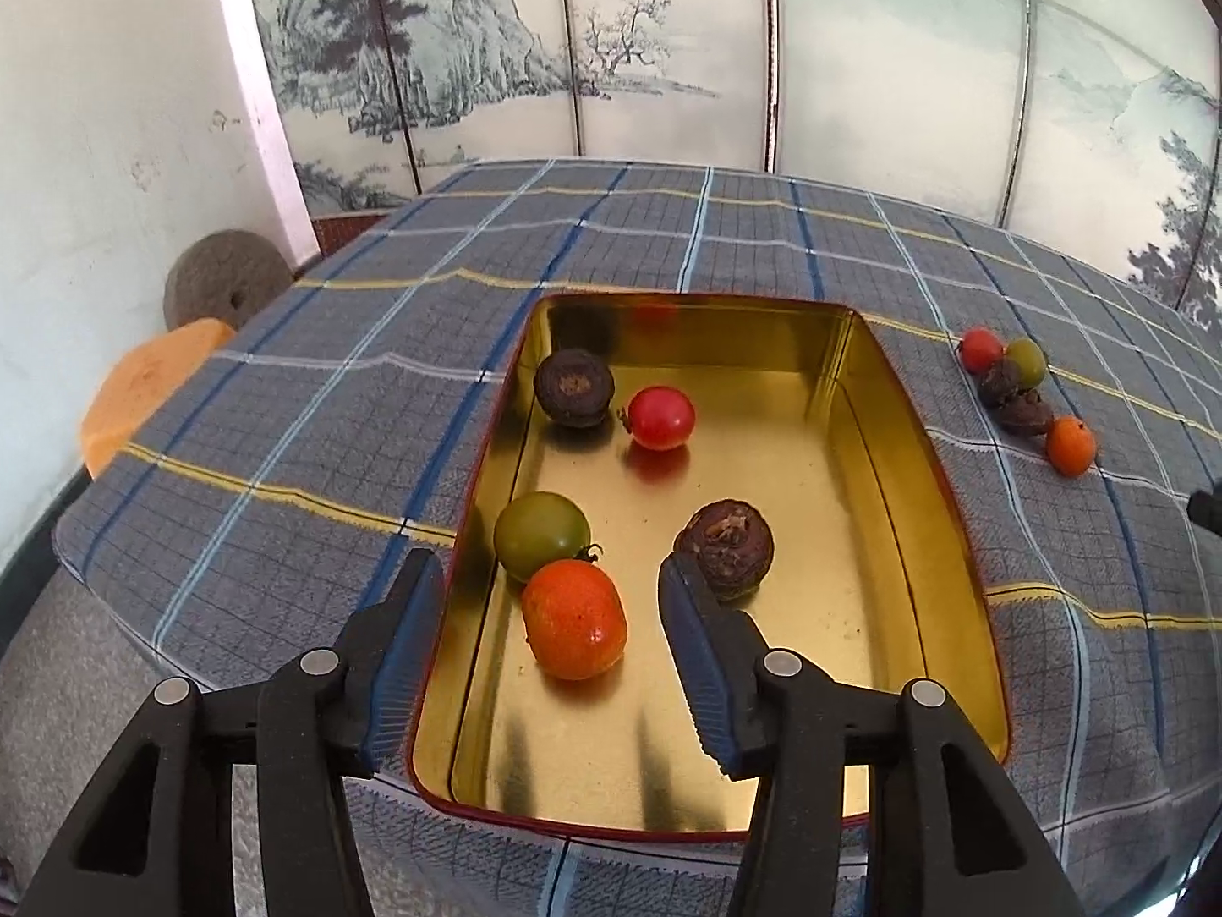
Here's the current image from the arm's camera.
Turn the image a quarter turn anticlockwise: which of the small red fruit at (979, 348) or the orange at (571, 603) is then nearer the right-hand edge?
the orange
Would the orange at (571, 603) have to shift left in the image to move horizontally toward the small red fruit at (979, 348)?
no
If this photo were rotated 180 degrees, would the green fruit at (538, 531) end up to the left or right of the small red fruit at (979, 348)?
right
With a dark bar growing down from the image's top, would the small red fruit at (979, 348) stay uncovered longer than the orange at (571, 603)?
no
